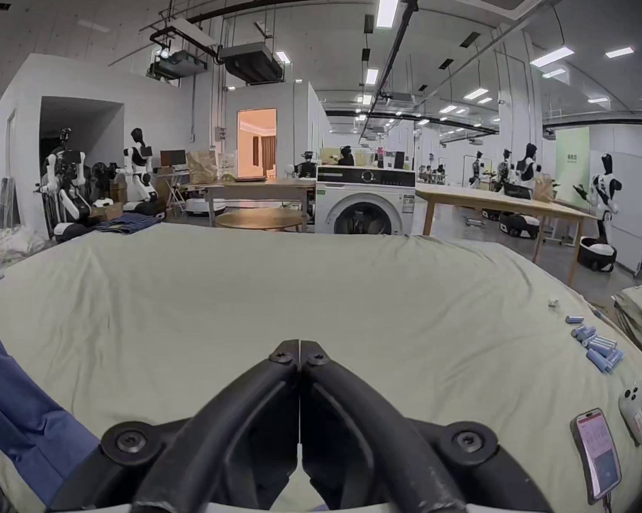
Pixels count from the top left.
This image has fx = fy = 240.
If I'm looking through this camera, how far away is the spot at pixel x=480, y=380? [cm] 29 cm
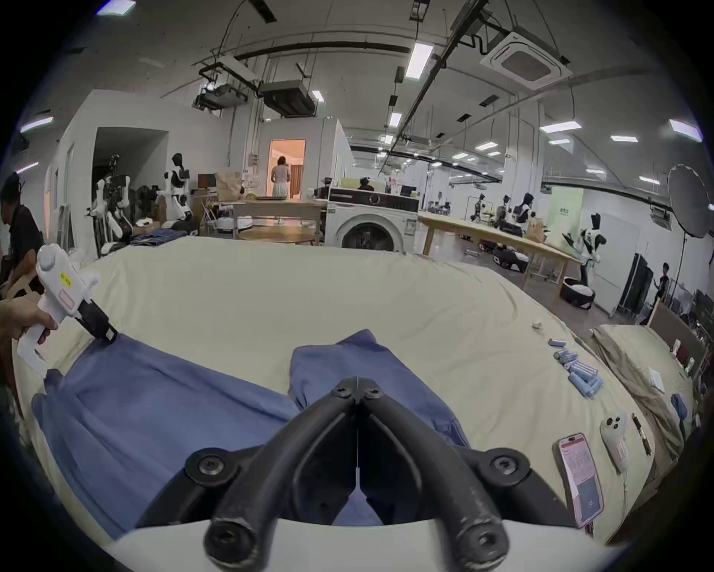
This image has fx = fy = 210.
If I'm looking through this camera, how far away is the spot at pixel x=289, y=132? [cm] 497 cm
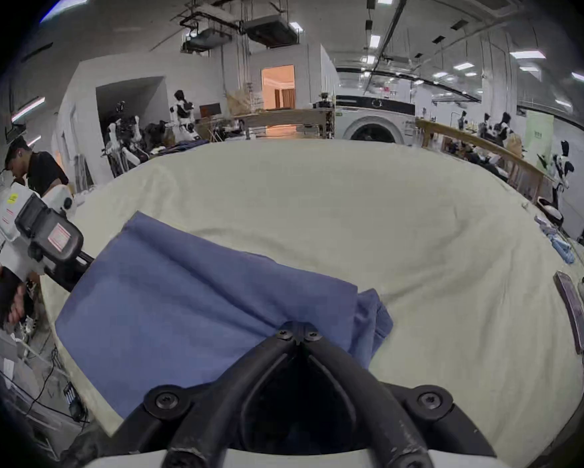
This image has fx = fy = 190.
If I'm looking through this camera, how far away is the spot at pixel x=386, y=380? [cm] 9 cm
